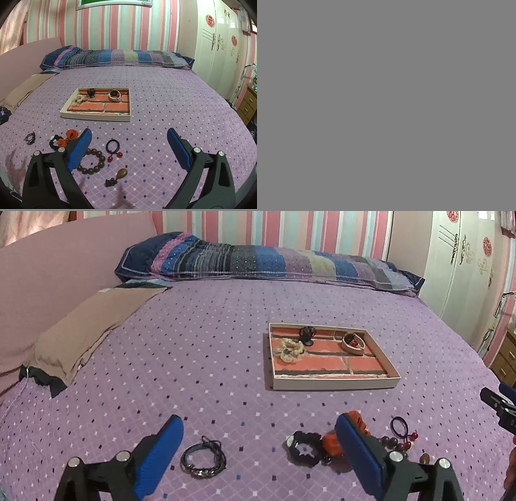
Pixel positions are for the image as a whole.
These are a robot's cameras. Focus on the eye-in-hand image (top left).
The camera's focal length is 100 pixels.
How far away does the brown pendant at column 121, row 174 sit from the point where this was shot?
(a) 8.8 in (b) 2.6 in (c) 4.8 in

a

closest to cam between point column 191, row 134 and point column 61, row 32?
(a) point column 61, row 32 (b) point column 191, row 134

b

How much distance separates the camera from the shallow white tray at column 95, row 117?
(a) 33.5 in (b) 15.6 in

b

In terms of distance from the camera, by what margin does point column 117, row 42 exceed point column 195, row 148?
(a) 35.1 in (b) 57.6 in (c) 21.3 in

b

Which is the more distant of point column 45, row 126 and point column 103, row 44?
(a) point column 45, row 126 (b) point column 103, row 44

b

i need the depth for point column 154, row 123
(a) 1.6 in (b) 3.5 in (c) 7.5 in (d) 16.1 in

d

